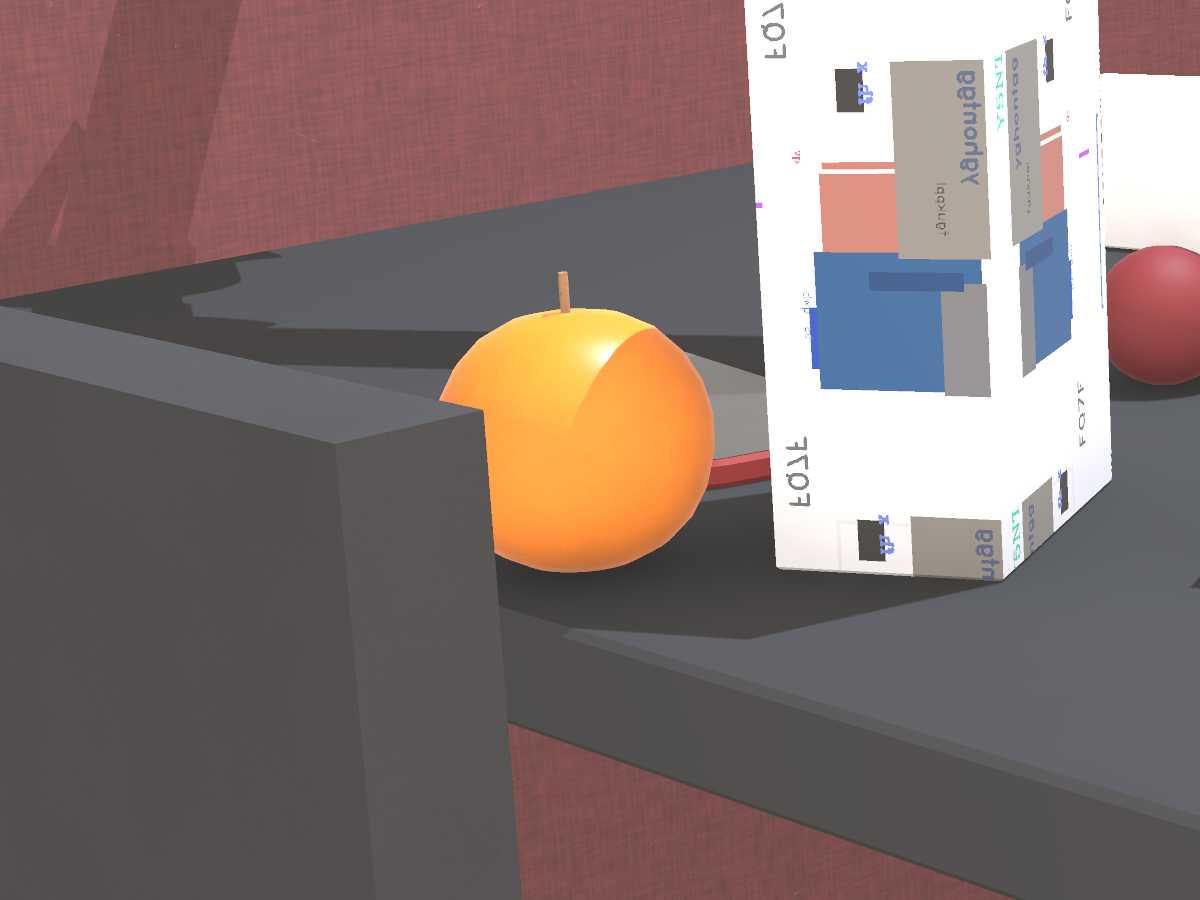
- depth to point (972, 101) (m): 0.70
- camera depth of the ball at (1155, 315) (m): 0.90
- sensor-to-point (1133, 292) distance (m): 0.91
